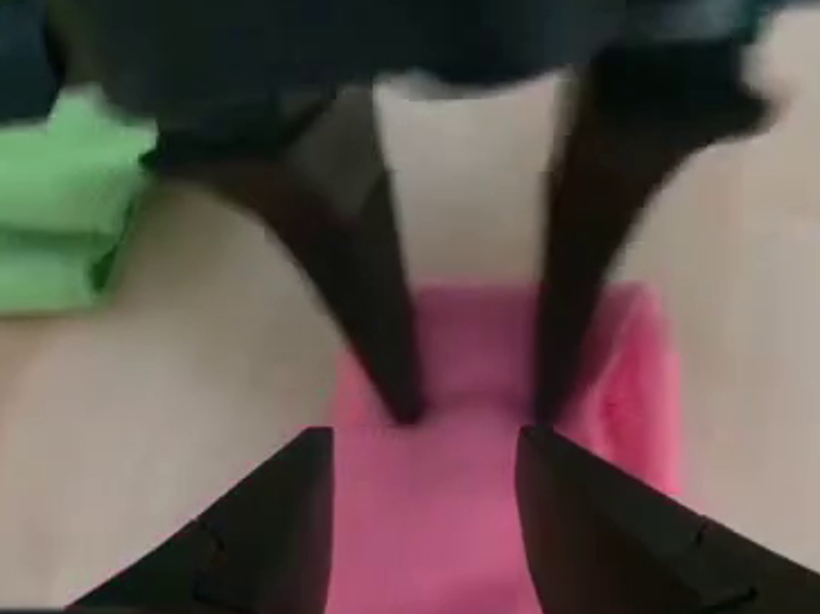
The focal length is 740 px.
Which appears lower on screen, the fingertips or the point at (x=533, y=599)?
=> the point at (x=533, y=599)
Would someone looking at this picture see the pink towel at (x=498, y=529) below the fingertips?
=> yes
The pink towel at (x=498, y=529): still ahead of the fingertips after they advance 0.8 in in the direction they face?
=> yes
